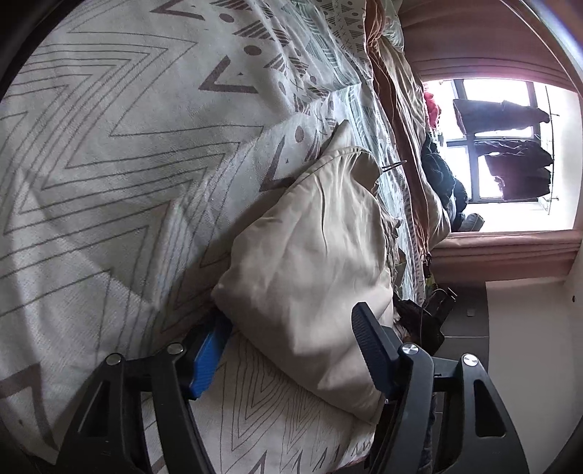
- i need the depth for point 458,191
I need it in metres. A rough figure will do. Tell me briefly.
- Maybe 1.62m.
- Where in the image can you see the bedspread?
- 109,146
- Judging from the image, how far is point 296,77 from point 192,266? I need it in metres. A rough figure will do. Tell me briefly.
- Looks like 0.20m.
